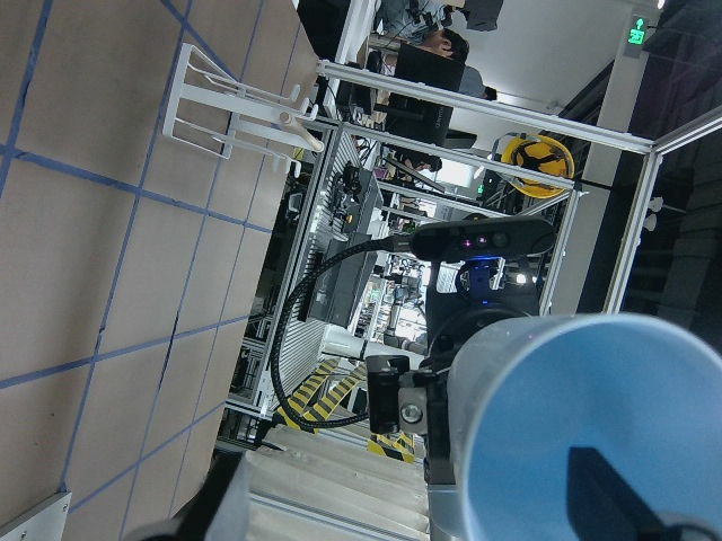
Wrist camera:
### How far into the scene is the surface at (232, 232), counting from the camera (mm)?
1140

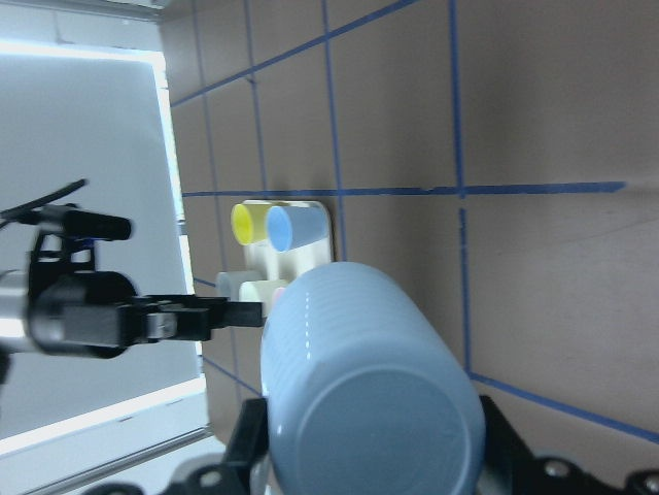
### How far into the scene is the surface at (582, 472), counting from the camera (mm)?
108

